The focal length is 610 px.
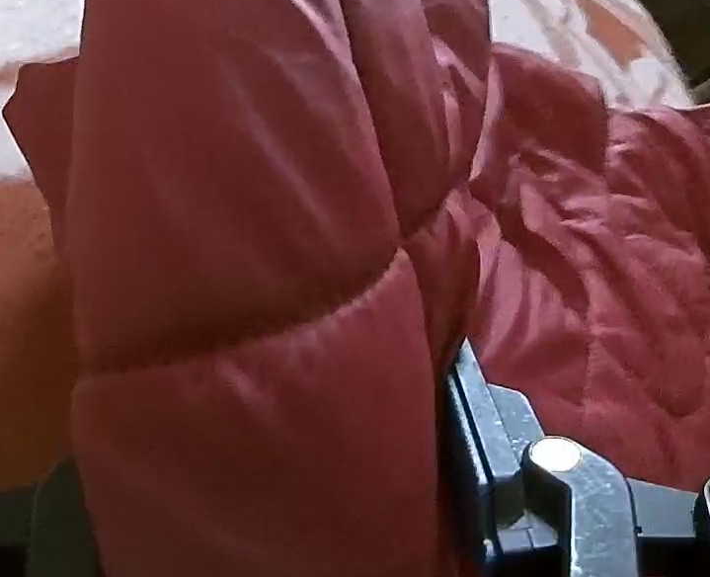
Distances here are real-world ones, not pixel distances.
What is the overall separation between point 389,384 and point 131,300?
0.113 feet

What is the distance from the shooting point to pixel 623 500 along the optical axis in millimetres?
74

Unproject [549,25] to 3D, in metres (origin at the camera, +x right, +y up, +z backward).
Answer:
(0.241, 0.311, -0.663)

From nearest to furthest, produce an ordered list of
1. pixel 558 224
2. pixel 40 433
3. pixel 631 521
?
pixel 631 521, pixel 40 433, pixel 558 224

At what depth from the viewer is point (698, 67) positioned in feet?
6.166

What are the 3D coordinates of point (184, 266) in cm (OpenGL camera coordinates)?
(-2.0, 0.2, -7.1)

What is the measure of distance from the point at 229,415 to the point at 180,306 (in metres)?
0.014

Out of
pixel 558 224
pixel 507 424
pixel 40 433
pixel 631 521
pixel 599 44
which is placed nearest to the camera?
pixel 631 521

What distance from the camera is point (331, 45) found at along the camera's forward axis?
8.0 centimetres

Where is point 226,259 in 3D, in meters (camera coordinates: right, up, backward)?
(-0.015, 0.003, -0.071)

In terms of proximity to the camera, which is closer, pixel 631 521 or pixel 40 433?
pixel 631 521

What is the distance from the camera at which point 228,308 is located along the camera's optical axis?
71 mm

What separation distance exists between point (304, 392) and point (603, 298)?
183 mm

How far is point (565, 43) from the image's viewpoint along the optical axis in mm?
675

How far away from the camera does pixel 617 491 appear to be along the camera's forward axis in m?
0.076

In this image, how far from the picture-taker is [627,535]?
68 mm

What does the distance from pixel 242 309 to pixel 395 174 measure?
3.6cm

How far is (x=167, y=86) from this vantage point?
0.235 feet

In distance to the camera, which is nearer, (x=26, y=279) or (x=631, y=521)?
(x=631, y=521)

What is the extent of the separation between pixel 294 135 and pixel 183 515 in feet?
0.160

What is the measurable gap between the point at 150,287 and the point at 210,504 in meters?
0.027

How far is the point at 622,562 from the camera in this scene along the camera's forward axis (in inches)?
2.50
